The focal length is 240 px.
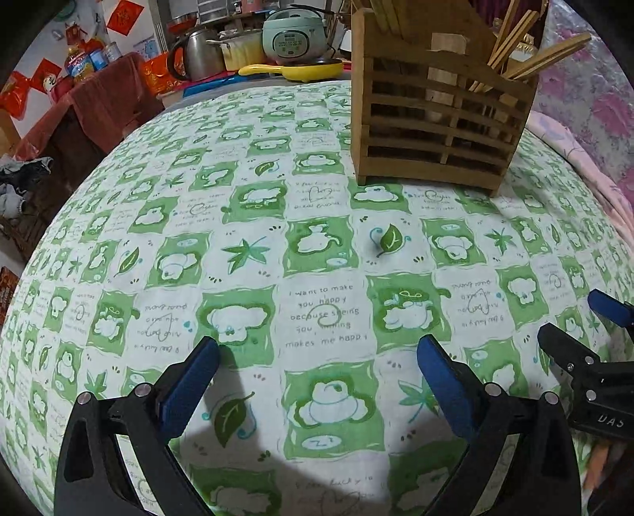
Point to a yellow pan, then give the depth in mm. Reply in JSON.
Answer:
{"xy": [300, 71], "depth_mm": 409}

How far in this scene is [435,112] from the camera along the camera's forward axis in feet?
0.43

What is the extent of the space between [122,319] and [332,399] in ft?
0.44

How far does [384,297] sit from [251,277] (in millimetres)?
74

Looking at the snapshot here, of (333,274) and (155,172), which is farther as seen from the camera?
(155,172)

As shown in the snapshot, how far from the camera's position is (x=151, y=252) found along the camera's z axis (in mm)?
147

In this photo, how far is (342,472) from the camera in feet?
0.26

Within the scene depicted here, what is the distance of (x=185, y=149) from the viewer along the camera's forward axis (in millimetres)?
239

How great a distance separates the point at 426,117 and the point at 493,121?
0.194 ft

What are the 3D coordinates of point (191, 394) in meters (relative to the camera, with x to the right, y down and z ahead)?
(-0.049, 0.048, 0.076)

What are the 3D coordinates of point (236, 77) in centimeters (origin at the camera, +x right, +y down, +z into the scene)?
(-24.2, -57.1, 52.4)

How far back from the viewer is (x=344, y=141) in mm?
227

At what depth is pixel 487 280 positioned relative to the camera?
5.13 inches

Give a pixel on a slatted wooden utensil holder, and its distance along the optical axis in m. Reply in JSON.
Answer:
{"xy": [436, 118], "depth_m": 0.134}

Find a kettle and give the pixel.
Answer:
(197, 54)

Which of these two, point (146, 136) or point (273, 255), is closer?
point (273, 255)

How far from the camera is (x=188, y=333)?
0.12 meters

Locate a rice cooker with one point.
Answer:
[293,35]

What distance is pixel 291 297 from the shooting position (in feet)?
0.42

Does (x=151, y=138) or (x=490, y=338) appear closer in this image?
(x=490, y=338)
